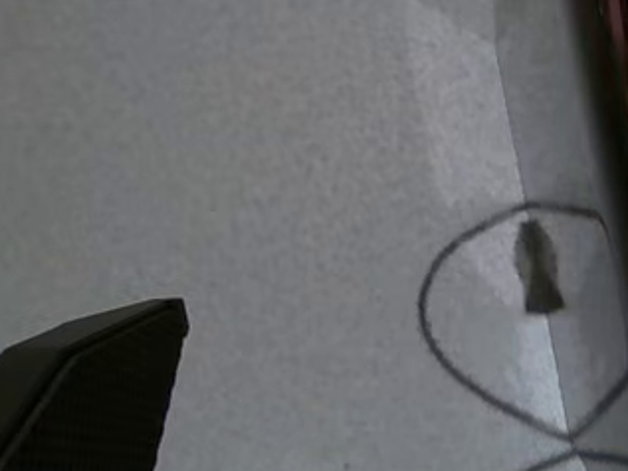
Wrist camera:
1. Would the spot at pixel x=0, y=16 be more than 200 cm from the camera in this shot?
No.
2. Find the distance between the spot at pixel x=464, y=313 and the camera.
53.8 cm.
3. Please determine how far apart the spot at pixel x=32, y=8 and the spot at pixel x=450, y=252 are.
42.9 cm.
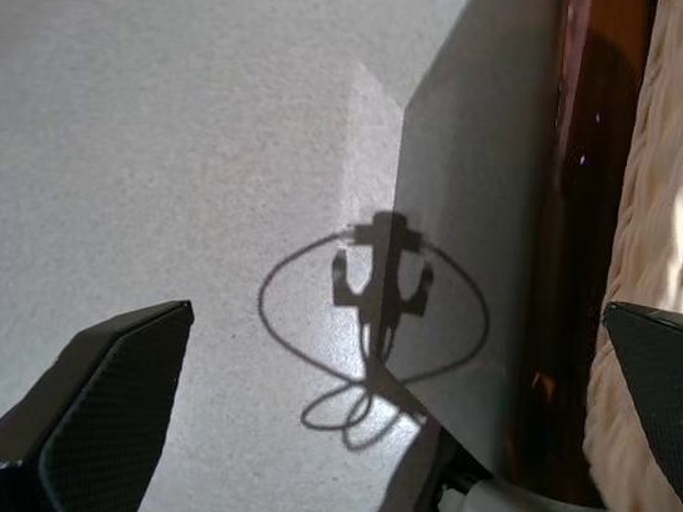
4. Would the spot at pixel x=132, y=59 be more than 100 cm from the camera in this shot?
No.
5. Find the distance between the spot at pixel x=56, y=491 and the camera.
6.5 cm.
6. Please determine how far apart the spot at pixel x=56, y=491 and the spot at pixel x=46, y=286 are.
61.3 cm.
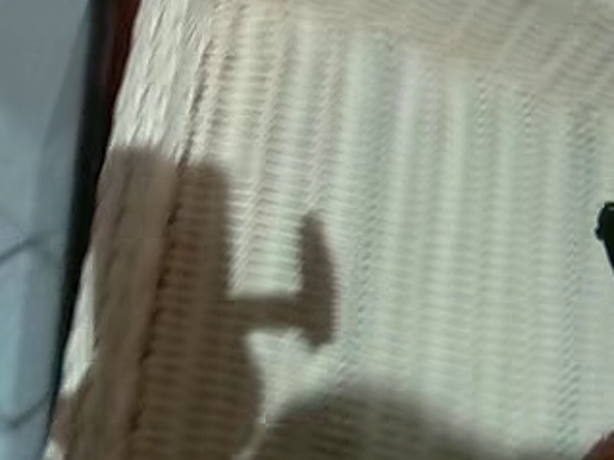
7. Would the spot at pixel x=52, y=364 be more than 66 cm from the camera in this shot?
No.
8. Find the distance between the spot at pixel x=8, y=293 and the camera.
28.3 cm.
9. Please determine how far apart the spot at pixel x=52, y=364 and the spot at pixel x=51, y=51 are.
12.6 cm.
